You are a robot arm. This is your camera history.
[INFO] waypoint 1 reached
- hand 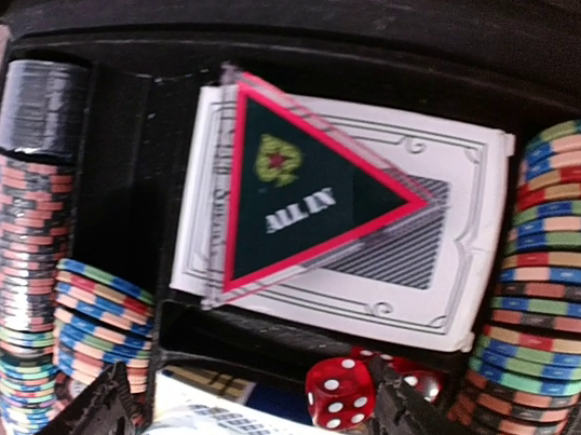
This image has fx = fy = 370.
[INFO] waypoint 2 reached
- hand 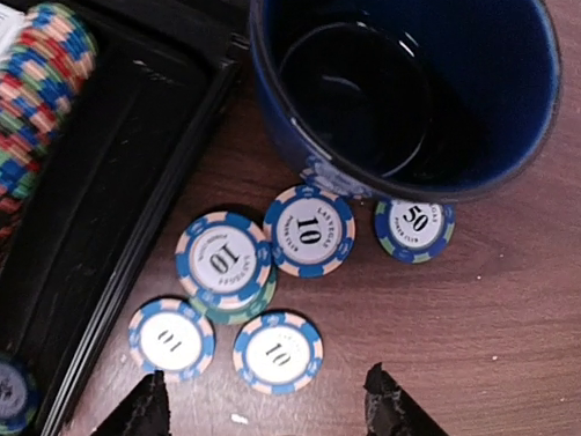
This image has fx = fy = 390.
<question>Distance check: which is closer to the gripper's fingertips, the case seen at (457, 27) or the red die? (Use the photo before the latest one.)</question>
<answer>The red die</answer>
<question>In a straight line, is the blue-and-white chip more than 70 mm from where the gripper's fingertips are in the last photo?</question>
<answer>Yes</answer>
